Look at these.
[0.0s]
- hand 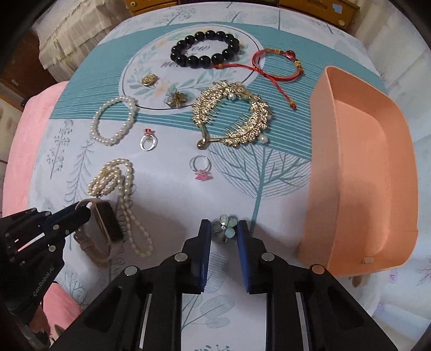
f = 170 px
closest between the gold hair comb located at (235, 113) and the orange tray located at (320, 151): orange tray
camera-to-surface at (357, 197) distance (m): 0.124
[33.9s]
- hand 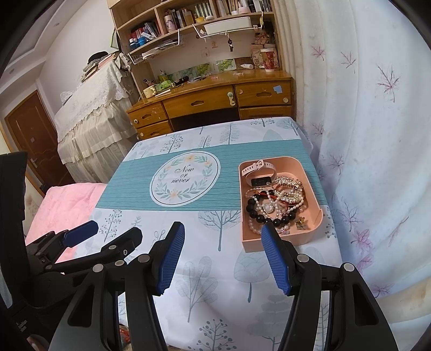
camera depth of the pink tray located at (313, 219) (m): 0.265
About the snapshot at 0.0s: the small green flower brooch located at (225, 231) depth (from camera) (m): 0.128
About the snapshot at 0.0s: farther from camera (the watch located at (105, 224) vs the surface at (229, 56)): surface at (229, 56)
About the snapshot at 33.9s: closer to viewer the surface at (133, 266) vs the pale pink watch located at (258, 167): surface at (133, 266)
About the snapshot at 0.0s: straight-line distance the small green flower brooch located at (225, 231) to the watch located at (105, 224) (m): 0.106
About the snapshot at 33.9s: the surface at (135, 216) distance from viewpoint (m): 0.379
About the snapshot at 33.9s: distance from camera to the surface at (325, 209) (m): 0.278
